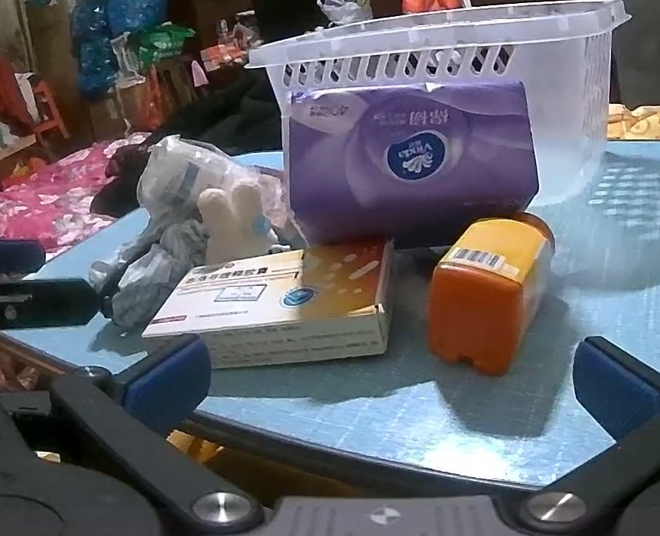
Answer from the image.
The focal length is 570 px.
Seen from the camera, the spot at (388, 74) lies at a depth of 14.9 inches.
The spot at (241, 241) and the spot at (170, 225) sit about 1.8 inches from each other.
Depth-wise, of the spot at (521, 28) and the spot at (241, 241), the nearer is the spot at (521, 28).
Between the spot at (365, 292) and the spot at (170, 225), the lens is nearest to the spot at (365, 292).
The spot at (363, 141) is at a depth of 10.3 inches.
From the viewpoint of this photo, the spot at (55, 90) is 134.2 inches away.
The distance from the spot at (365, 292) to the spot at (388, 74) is 7.4 inches.
